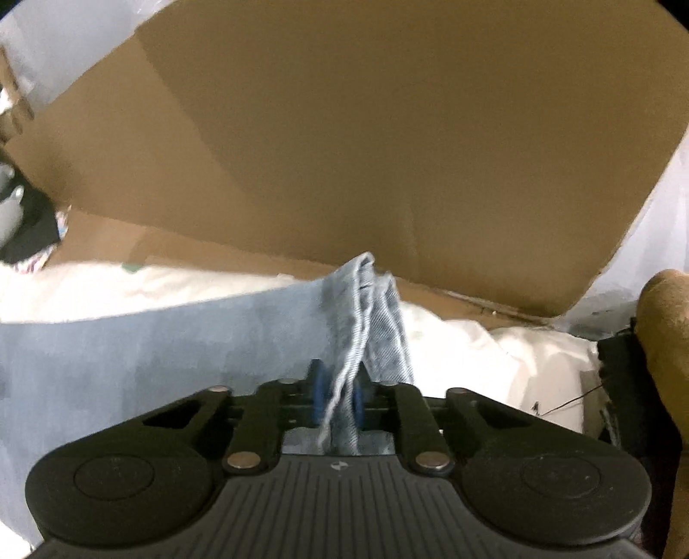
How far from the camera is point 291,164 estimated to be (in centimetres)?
18.6

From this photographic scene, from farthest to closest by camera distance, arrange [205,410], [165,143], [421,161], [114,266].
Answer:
[114,266] > [165,143] > [421,161] > [205,410]

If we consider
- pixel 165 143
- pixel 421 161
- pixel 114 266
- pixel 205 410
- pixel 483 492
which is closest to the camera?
pixel 483 492

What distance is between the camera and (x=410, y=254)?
0.714ft

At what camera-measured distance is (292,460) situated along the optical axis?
0.06 meters

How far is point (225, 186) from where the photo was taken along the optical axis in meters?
0.23

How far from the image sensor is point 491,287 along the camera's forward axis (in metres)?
0.21

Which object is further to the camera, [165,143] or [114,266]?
[114,266]

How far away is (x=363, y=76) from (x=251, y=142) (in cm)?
9.2

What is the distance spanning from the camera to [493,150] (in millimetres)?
120

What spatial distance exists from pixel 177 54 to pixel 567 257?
0.829ft

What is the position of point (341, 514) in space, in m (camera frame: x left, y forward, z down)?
(-0.001, 0.046, 0.037)

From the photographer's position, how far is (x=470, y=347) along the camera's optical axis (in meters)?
0.18

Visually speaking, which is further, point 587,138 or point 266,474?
point 587,138

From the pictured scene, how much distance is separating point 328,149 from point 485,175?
0.08m

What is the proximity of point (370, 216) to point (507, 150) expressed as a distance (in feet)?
0.33

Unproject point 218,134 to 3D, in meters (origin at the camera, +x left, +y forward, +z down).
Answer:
(0.078, 0.183, -0.106)

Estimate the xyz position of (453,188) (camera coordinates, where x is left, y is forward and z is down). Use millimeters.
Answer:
(-59, 151, -55)

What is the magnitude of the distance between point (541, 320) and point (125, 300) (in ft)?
1.15

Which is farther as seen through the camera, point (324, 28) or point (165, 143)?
point (165, 143)

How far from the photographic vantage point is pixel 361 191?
0.604 feet

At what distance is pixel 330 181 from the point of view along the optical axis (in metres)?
0.19

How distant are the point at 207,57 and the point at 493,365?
235 mm
